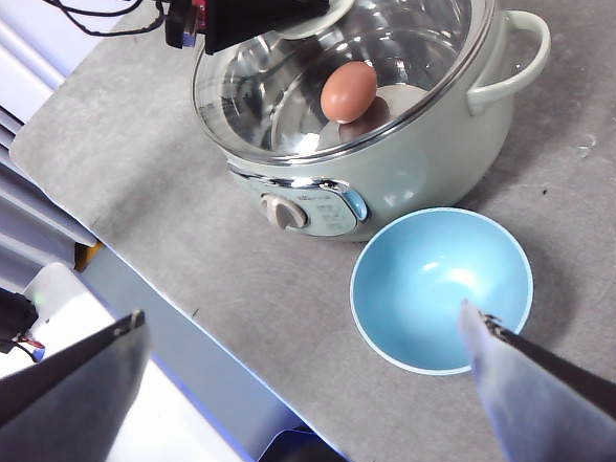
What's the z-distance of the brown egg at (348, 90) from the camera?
Approx. 15 inches.
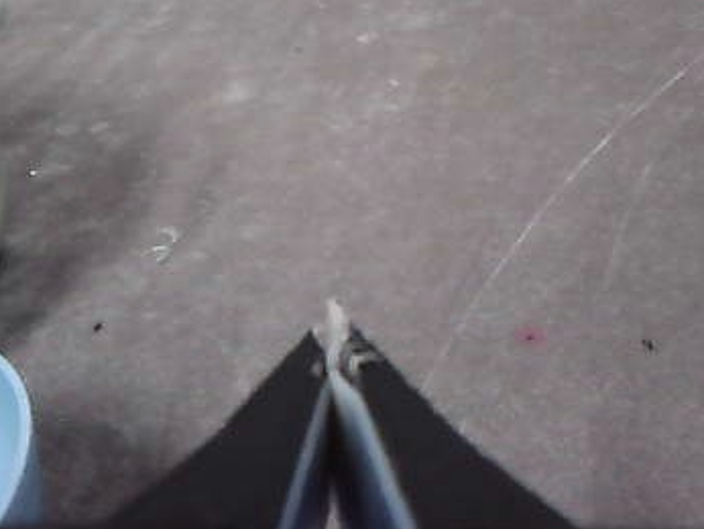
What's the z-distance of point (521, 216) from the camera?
Approx. 14 inches.
